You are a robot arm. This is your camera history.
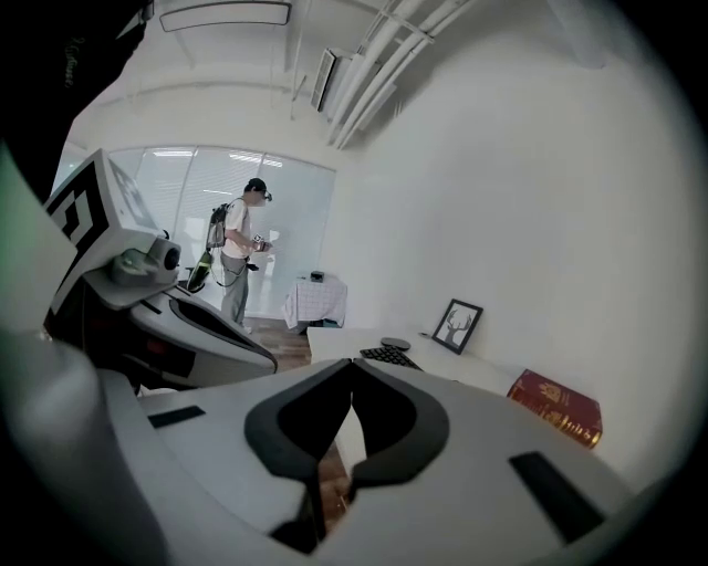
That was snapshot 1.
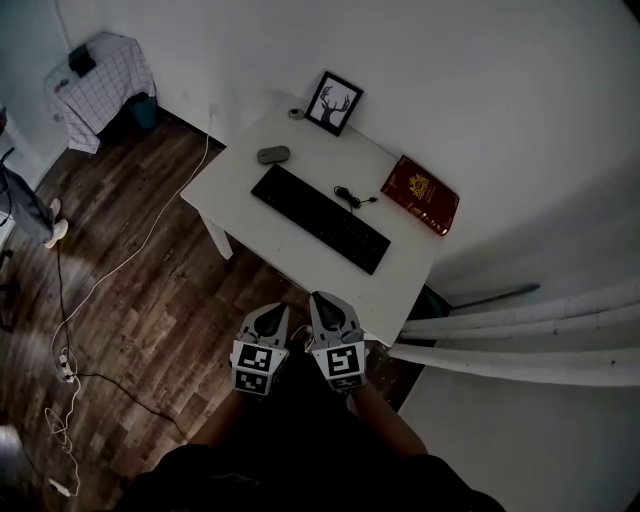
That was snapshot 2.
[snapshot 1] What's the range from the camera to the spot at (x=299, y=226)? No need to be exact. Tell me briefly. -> Depth: 2.3m.
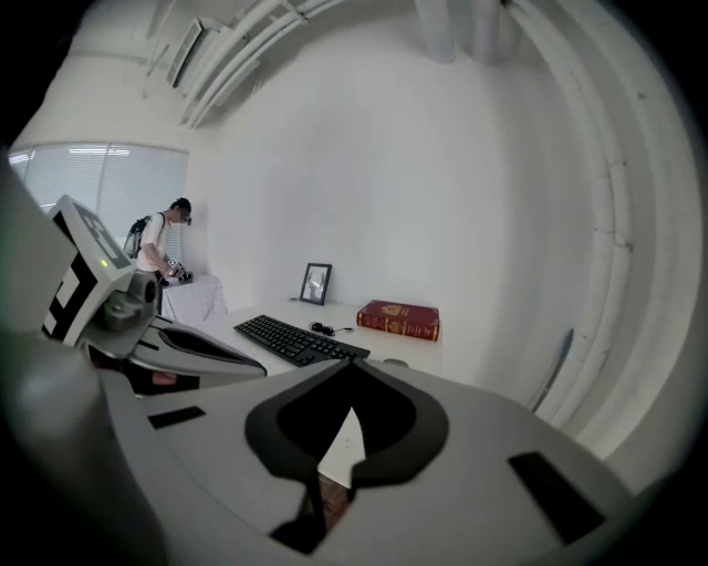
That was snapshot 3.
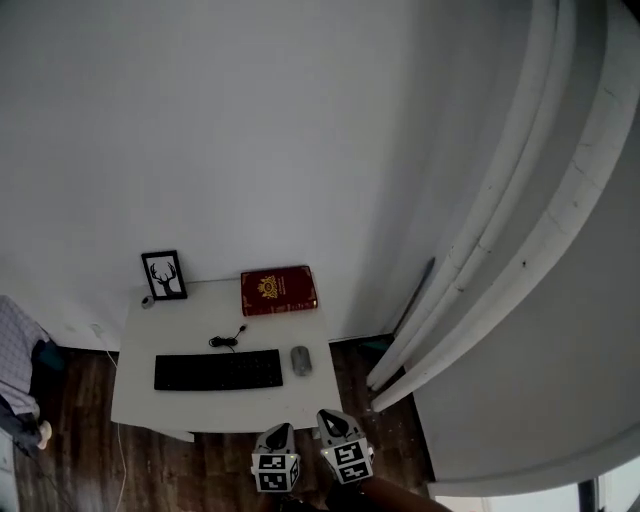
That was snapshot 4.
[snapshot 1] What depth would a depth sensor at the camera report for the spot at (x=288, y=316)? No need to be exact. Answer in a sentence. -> It's 1.8m away.
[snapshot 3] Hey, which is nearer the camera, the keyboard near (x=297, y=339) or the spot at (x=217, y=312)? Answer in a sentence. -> Pretty sure it's the keyboard near (x=297, y=339).
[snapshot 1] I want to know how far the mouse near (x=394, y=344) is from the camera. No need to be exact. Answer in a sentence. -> It's roughly 0.5m from the lens.
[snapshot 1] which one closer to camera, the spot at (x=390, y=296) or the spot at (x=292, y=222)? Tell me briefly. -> The spot at (x=390, y=296), it seems.
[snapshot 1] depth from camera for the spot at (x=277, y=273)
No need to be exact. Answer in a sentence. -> The spot at (x=277, y=273) sits about 2.3m away.
